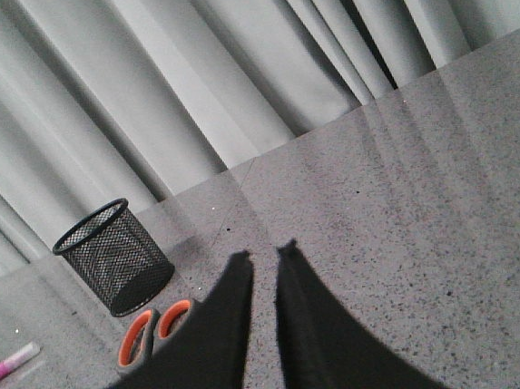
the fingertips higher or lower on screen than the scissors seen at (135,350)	higher
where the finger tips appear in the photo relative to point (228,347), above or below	above
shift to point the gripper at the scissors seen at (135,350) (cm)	left by 11.4, down by 22.3
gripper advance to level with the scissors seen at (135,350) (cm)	21.4
